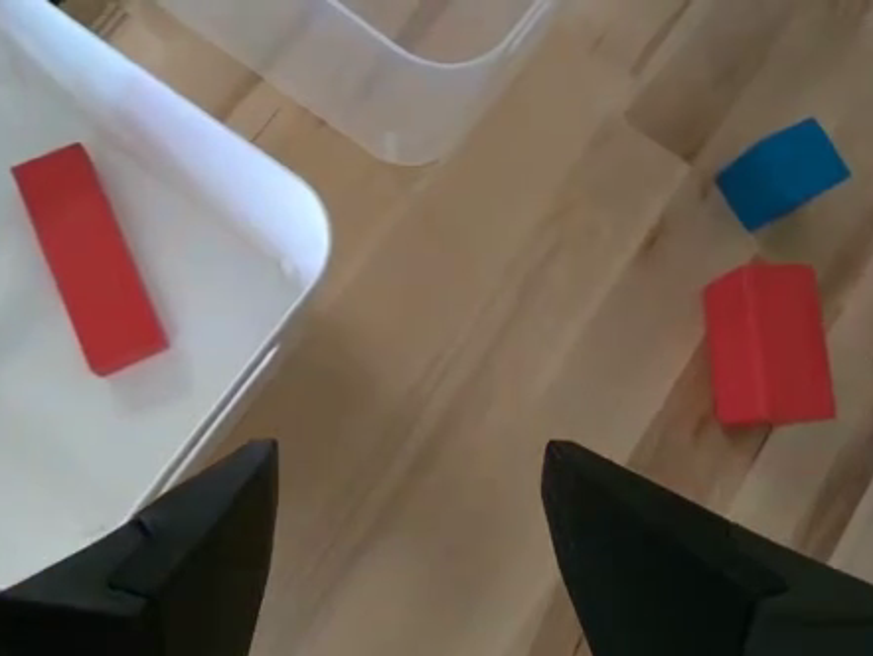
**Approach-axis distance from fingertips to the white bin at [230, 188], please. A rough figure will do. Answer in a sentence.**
The fingertips would draw even with the white bin at [230, 188] after a forward move of 14 centimeters.

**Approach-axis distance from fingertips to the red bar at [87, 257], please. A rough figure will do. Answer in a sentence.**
The fingertips would draw even with the red bar at [87, 257] after a forward move of 15 centimeters.

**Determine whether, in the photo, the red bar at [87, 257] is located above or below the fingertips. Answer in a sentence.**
In the photo, the red bar at [87, 257] is above the fingertips.

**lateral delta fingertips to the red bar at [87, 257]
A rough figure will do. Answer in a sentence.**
The left-right offset of the red bar at [87, 257] with respect to the end effector is 12 centimeters left.

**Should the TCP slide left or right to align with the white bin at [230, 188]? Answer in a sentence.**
Aligning the TCP with the white bin at [230, 188] requires a shift to the left.

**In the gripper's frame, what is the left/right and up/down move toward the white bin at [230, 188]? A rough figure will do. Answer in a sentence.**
The alignment correction needed for the white bin at [230, 188] in the tool frame is 6 centimeters left and 4 centimeters up.

